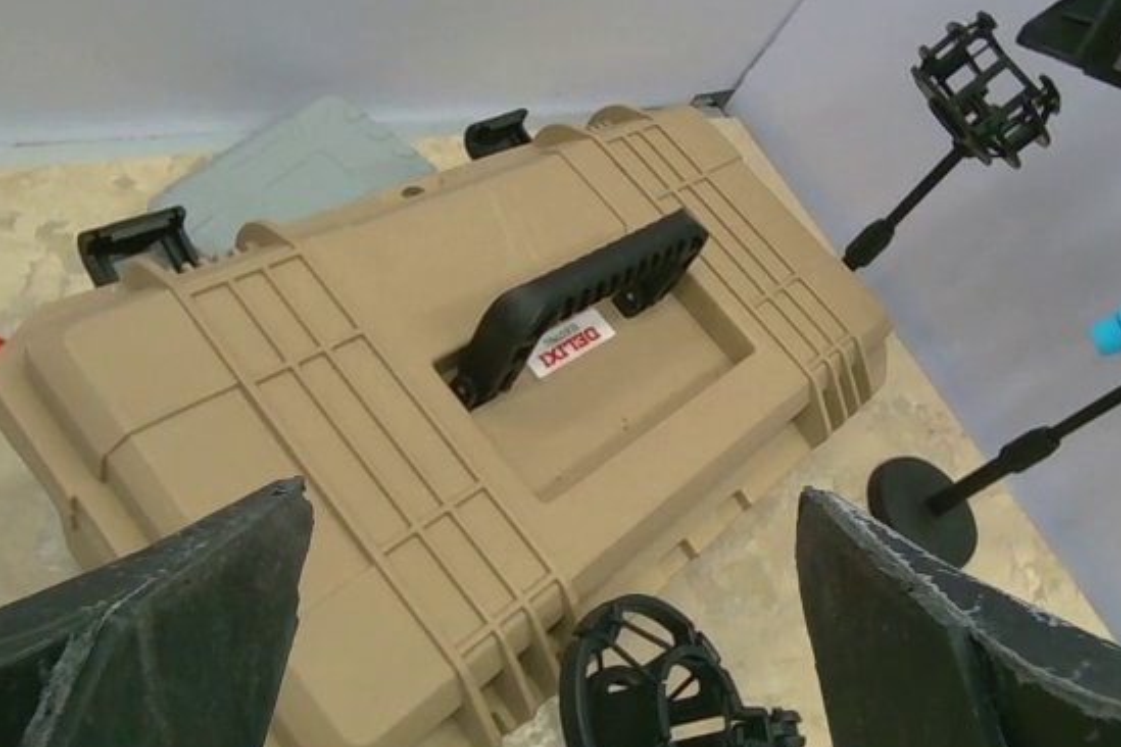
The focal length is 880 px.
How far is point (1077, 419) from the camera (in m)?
0.654
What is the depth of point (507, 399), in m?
0.412
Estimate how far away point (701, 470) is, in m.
0.414
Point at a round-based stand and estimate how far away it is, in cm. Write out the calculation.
Pixel: (909, 480)
Endpoints: (873, 471), (977, 539)
Span in pixels = sqrt((977 - 873)**2 + (539 - 471)**2) = 124 px
True span ~ 11.4 cm
Distance = focal length * true span / span in pixels = 880 * 11.4 / 124 = 80.9 cm
